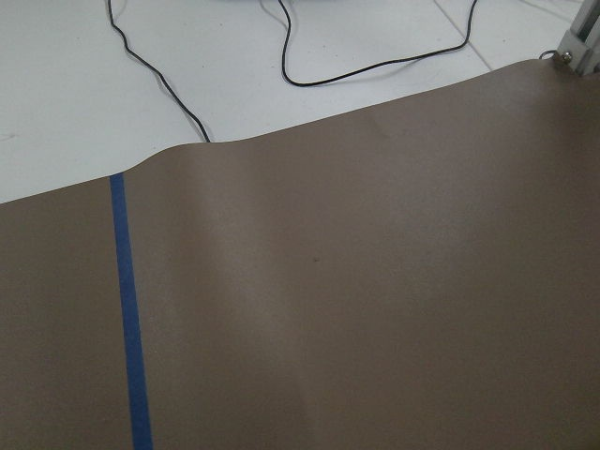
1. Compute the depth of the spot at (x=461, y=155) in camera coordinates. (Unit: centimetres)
31.7
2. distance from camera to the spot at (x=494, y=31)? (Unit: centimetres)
55.0
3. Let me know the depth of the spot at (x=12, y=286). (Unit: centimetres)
28.3
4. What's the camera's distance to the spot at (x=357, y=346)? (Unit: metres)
0.250
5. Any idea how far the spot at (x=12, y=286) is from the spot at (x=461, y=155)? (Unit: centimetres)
32.0
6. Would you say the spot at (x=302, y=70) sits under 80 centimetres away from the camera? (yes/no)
Yes
